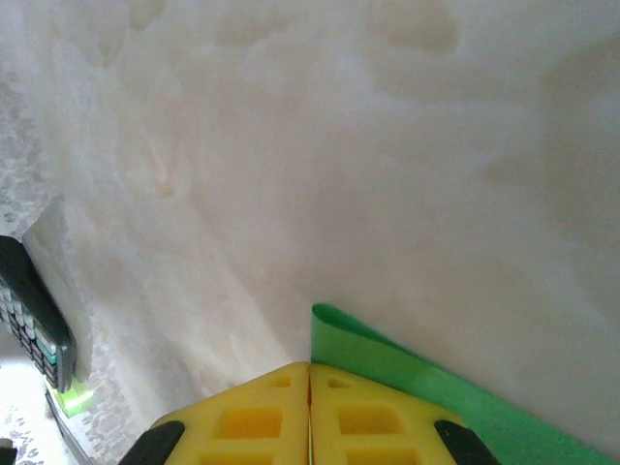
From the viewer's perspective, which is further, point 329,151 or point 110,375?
point 110,375

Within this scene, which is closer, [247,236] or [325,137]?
[325,137]

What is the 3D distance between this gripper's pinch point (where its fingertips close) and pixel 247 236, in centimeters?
3.9

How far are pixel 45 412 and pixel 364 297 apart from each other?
713mm

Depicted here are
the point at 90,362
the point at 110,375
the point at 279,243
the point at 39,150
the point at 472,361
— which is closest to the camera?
the point at 472,361

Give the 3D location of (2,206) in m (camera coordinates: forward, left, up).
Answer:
(0.313, 0.256, 0.025)

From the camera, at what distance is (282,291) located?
0.09 metres

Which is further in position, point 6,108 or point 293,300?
point 6,108

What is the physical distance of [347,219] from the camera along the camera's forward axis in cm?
7.1

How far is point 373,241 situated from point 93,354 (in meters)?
0.26

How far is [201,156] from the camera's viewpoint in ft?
0.32

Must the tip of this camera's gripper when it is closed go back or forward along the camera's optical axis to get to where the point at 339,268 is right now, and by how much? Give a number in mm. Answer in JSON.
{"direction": "back", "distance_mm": 17}

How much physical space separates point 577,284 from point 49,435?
77.0cm

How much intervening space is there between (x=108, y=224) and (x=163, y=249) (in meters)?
0.04

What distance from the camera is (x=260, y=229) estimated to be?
3.54 inches

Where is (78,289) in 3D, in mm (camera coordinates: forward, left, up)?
(229, 140, -32)

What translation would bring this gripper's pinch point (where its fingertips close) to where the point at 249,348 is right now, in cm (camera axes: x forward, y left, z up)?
(1.8, 1.8, 0.3)

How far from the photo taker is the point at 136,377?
0.20 metres

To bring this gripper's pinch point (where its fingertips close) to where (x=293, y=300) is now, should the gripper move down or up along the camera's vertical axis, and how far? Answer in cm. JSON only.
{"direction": "up", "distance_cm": 2.0}

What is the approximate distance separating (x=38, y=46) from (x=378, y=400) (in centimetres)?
17.7

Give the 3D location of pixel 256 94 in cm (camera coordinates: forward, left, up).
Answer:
(7.7, 1.1, 2.9)

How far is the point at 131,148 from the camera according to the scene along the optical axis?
12.1 cm

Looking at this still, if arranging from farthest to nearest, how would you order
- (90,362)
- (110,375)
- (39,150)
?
(90,362) → (110,375) → (39,150)

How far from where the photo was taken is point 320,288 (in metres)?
0.08

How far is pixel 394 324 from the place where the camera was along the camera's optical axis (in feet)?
0.23

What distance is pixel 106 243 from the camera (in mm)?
168
